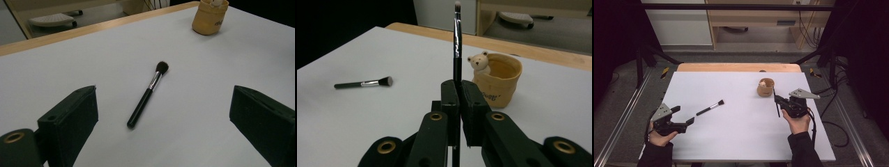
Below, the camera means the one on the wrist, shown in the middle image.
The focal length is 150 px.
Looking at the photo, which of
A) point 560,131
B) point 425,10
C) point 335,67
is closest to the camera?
point 560,131

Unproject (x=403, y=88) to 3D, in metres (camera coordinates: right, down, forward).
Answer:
(-0.093, 0.012, 0.349)

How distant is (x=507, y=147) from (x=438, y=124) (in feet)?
0.093

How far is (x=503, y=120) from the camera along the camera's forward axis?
0.225 ft

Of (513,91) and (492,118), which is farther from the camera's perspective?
(513,91)

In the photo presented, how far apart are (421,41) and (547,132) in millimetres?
414

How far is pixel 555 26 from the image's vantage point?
1.649 m

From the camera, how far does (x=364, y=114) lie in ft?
1.008

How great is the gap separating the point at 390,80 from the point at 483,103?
12.52 inches

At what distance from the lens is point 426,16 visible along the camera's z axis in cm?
172.0

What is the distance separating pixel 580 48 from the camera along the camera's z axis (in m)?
1.342

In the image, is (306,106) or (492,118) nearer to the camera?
(492,118)

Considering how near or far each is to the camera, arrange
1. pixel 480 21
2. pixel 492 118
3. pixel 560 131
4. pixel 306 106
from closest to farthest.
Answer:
pixel 492 118 < pixel 560 131 < pixel 306 106 < pixel 480 21

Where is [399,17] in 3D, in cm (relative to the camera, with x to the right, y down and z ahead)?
(-46.2, -68.0, 156.2)

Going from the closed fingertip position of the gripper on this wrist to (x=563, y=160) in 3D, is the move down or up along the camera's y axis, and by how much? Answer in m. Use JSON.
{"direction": "down", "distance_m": 0.019}

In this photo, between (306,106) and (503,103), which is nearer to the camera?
(503,103)

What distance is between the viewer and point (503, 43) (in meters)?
0.470

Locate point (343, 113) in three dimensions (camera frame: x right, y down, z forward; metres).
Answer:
(-0.210, 0.064, 0.315)

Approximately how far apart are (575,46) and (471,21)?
97.0cm

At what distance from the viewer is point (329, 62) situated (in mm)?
471

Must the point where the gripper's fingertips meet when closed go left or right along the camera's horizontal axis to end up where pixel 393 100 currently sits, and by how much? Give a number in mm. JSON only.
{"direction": "left", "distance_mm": 119}

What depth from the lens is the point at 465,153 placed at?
9.13 inches

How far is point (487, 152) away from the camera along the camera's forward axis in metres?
0.072

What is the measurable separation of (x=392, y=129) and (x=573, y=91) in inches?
13.86

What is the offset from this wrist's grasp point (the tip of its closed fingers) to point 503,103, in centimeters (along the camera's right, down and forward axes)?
(9.6, 2.9, 15.6)

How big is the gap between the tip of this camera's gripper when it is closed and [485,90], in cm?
15.9

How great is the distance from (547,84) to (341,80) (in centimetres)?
49.1
